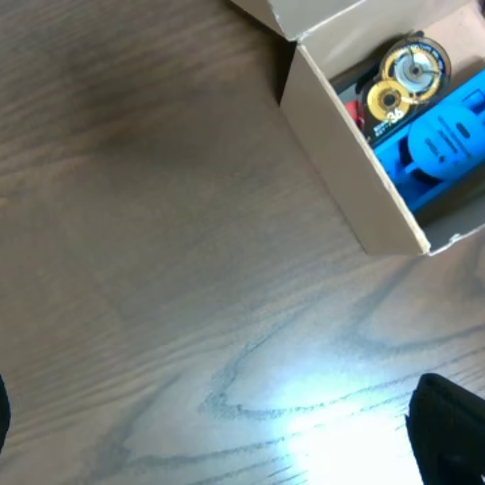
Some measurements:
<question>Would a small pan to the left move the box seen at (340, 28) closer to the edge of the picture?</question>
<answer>yes</answer>
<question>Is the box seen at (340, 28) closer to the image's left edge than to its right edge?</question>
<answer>no</answer>
